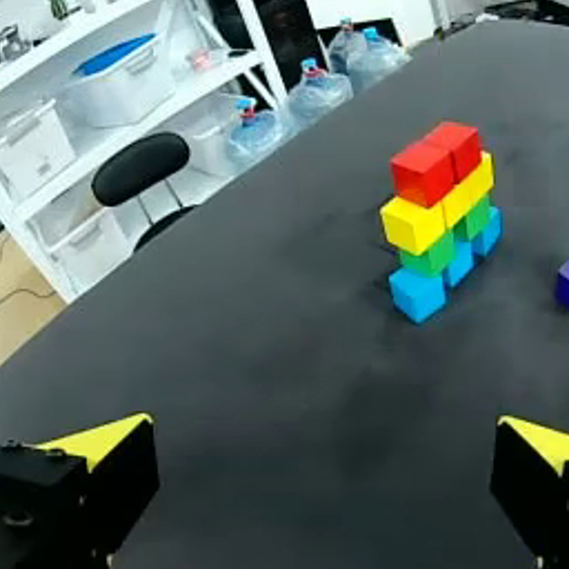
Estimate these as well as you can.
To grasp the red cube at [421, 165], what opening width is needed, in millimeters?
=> Approx. 41 millimetres
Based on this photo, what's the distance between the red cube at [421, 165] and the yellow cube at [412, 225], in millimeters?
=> Approx. 40 millimetres
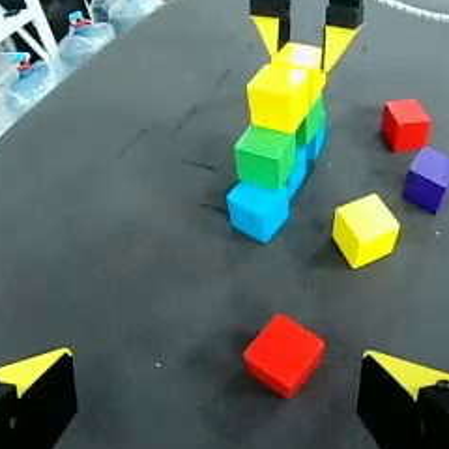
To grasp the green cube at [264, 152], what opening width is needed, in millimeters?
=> Approx. 37 millimetres
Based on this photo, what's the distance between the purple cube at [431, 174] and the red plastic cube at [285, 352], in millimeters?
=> Approx. 158 millimetres
